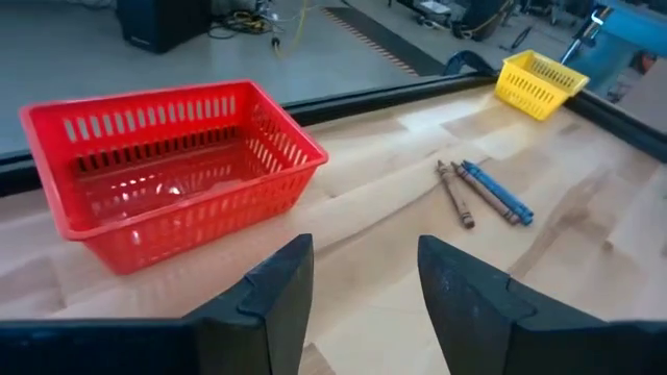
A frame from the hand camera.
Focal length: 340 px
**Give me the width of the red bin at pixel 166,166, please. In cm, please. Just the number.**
15.3

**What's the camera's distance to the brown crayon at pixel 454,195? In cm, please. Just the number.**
33.3

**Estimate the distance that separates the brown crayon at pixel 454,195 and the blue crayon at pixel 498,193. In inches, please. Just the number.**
1.9

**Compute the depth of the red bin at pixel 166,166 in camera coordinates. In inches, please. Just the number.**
10.4

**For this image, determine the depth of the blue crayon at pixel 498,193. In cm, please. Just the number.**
34.3

